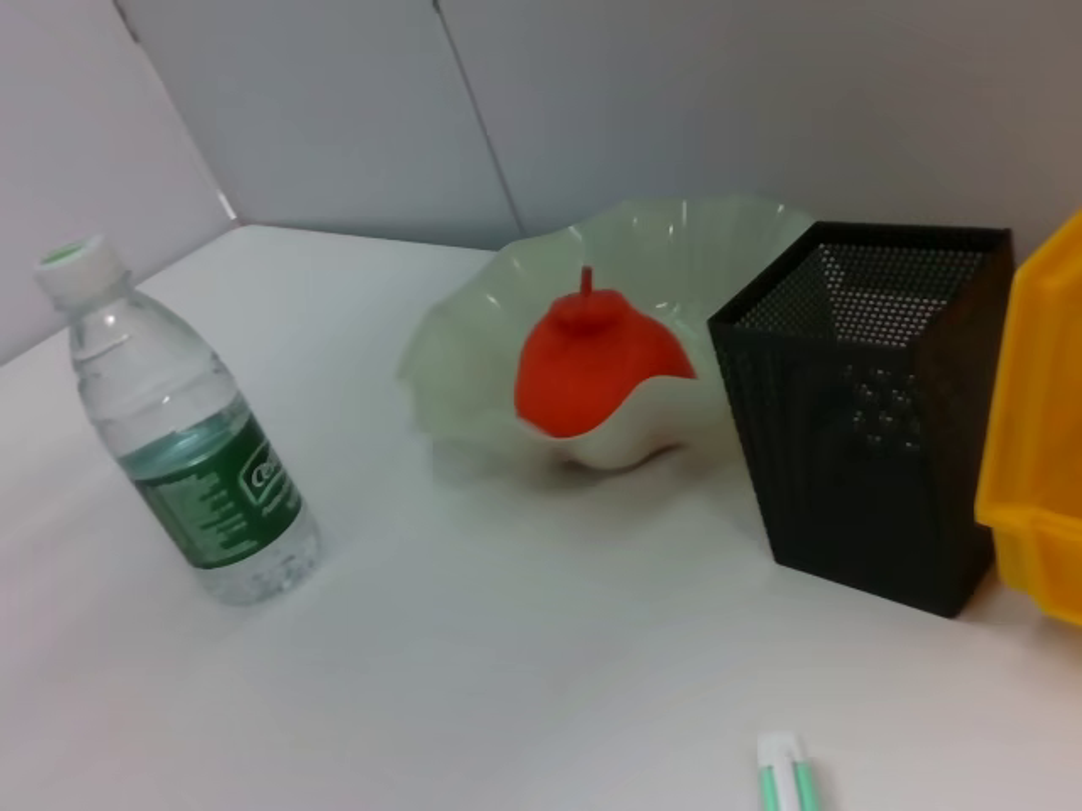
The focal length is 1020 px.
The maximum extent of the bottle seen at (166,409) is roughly 0.18 m.
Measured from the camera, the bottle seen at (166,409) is 0.43 m away.
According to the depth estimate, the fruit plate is 0.56 m from the camera.
